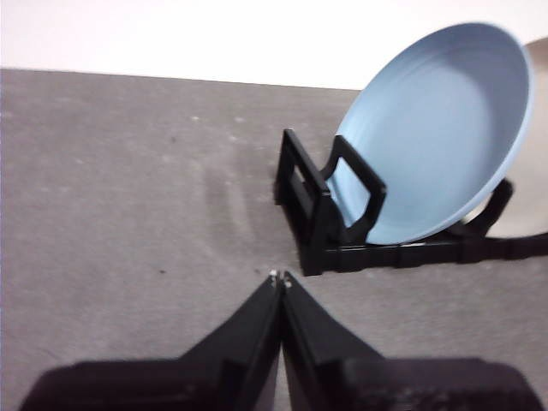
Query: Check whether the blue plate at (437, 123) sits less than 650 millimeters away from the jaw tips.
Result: Yes.
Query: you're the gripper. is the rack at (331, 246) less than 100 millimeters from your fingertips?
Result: No.
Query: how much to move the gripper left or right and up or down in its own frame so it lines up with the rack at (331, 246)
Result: 42 millimeters to the right, then 71 millimeters down.
